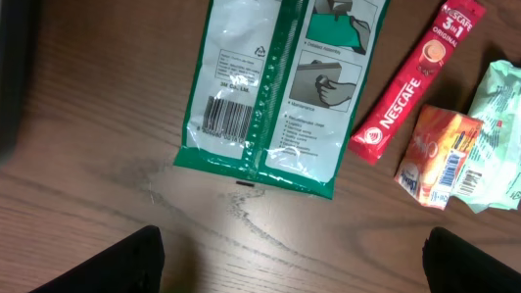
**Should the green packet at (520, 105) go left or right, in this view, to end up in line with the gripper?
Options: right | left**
left

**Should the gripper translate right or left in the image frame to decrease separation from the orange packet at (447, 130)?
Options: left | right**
right

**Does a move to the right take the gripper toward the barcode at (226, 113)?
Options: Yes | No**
No

